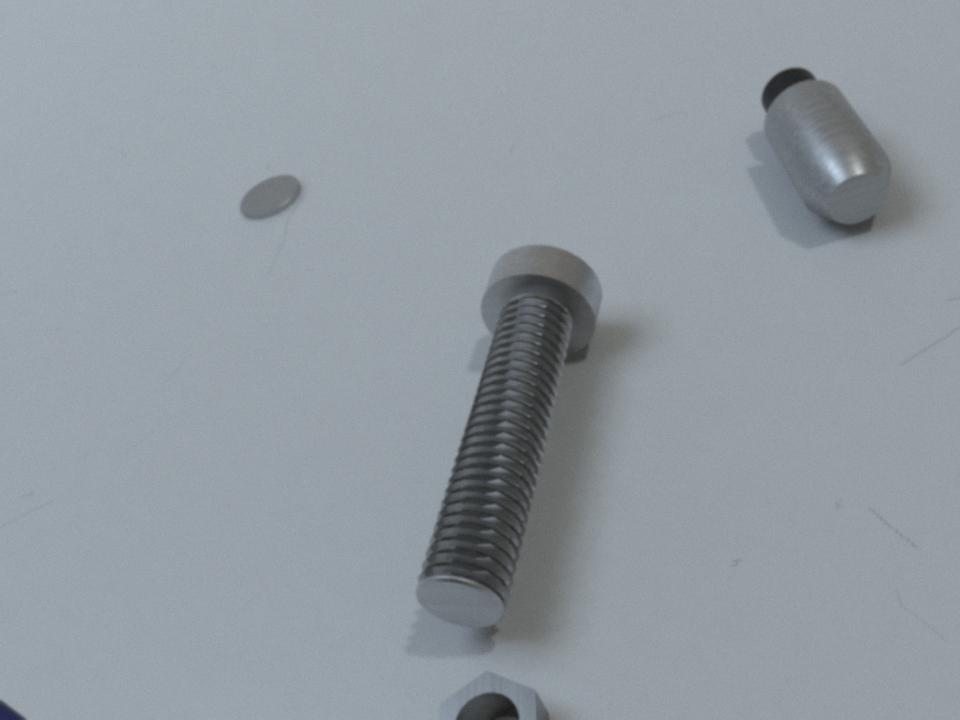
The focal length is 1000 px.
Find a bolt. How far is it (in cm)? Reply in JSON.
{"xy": [506, 430], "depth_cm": 18.5}
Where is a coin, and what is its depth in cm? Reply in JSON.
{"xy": [270, 197], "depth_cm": 30.8}
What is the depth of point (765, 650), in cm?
15.9
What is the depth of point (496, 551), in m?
0.169
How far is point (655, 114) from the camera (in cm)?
27.7
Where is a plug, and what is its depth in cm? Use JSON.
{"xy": [825, 147], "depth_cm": 21.2}
